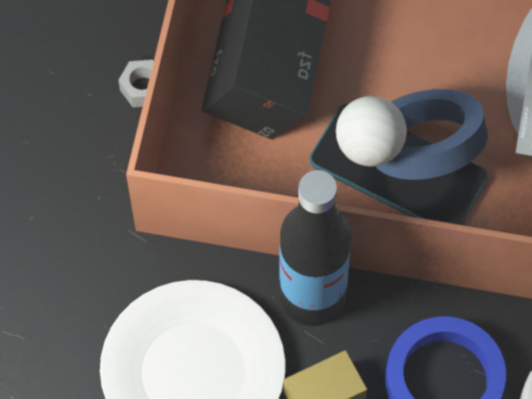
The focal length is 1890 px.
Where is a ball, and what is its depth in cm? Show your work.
Location: (371, 130)
Edge pixels: (337, 131), (406, 131)
Apparent size = 406 - 337 = 69 px
Real size ~ 6.1 cm
Depth = focal length * real size / apparent size = 1890 * 6.1 / 69 = 167.1 cm
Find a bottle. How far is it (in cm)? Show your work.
Location: (314, 253)
Edge pixels: (280, 248), (349, 248)
Apparent size = 349 - 280 = 69 px
Real size ~ 5.8 cm
Depth = focal length * real size / apparent size = 1890 * 5.8 / 69 = 158.9 cm
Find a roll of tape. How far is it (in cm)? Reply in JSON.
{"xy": [447, 150], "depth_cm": 167.9}
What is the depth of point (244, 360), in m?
1.687
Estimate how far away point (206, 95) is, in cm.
175.5
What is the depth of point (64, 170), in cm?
177.2
